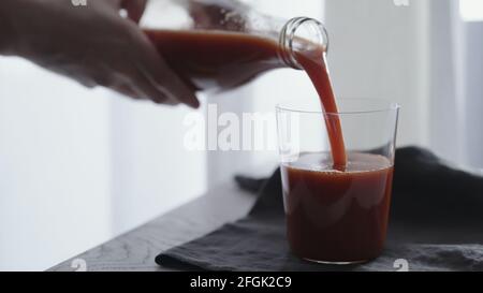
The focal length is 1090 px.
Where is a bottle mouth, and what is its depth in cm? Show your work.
Position in the image: (302, 39)
Edges: (279, 56), (322, 24)
Span in the image = √((322 - 279)² + (56 - 24)²) = 54 px
Real span ≈ 3.7 cm
Distance = focal length · real span / span in the image = 1090 · 3.7 / 54 = 74.7 cm
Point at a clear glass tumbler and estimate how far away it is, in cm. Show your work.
Position in the image: (333, 192)
Edges: (333, 263), (341, 100)
Span in the image = √((341 - 333)² + (263 - 100)²) = 163 px
Real span ≈ 10.8 cm
Distance = focal length · real span / span in the image = 1090 · 10.8 / 163 = 72.2 cm
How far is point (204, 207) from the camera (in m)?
0.896
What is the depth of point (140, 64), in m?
0.780
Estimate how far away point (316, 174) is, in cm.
71.7
